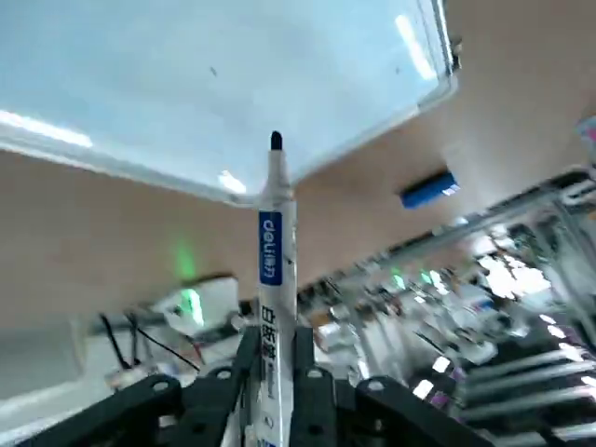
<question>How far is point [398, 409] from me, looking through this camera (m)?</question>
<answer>0.092m</answer>
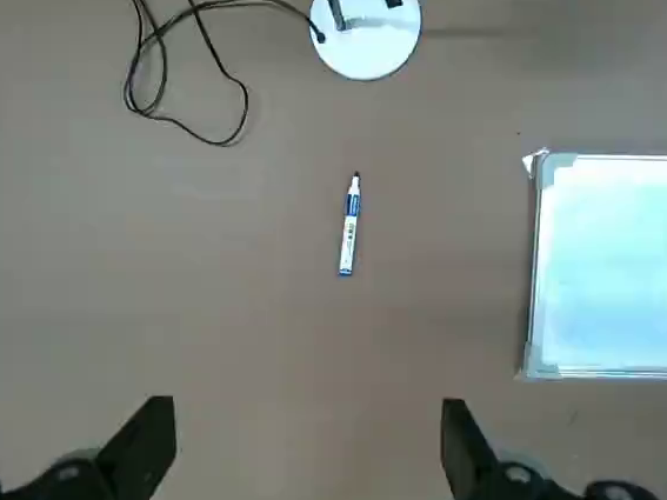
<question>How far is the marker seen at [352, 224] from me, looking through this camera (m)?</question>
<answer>0.598m</answer>
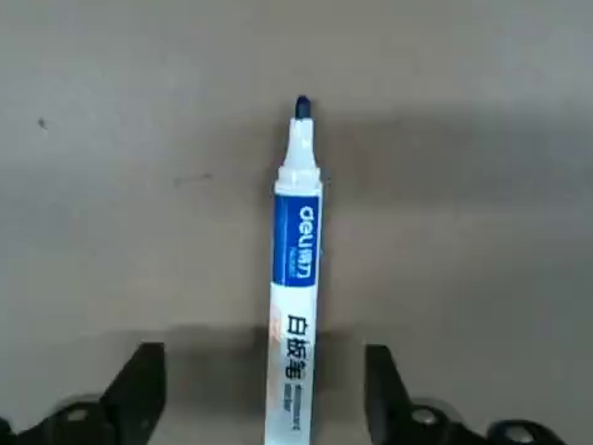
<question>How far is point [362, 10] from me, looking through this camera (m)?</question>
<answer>0.148m</answer>
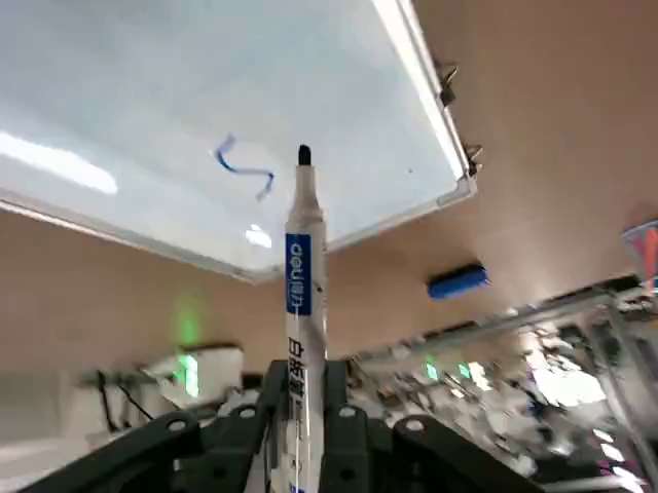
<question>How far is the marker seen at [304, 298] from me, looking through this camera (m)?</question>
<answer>0.131m</answer>
